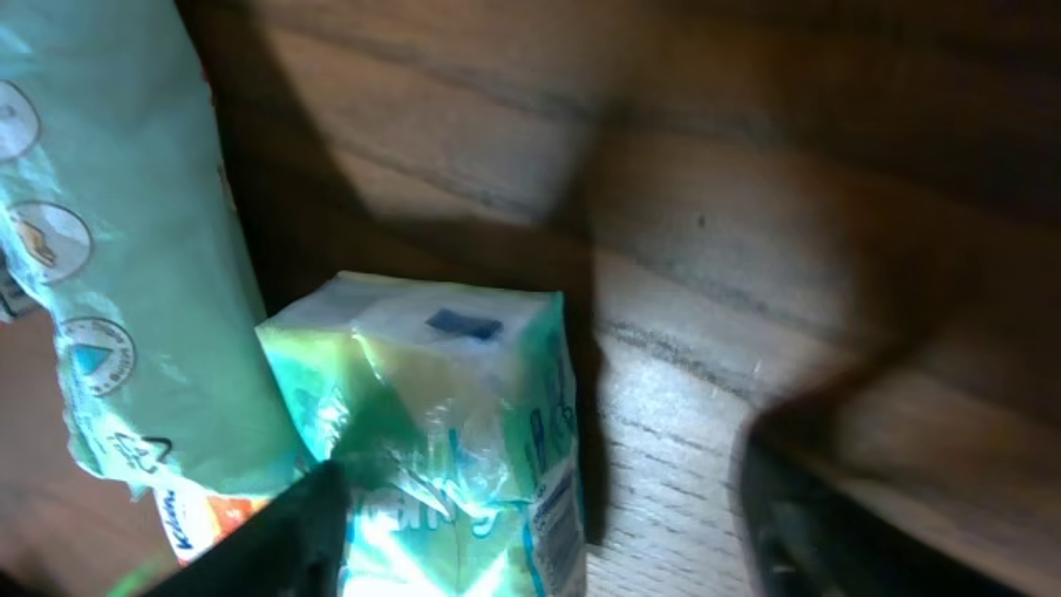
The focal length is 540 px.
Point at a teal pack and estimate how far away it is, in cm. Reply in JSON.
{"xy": [421, 365], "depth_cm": 8.0}
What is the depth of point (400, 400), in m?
0.083
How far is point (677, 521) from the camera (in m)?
0.106
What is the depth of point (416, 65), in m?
0.086
